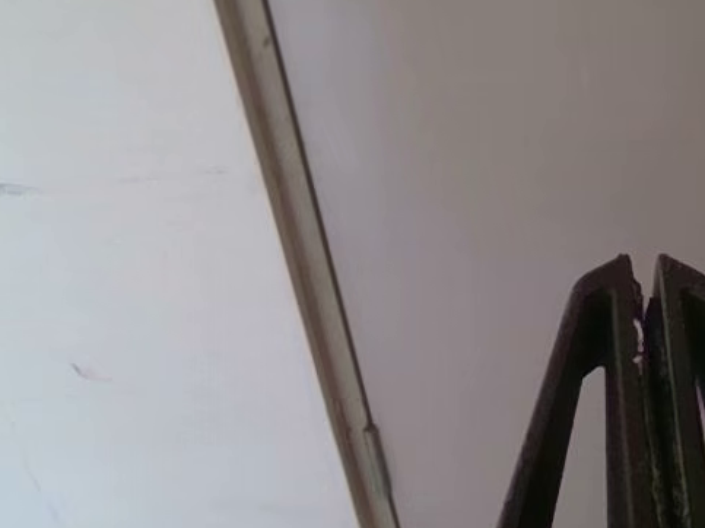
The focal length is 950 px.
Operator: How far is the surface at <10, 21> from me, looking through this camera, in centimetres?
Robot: 86
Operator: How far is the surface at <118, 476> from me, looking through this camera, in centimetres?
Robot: 112
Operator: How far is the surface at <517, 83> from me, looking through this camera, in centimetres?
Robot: 83
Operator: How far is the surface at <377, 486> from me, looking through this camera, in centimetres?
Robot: 110
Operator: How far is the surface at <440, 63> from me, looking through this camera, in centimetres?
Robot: 84
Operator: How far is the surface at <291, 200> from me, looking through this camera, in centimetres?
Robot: 93
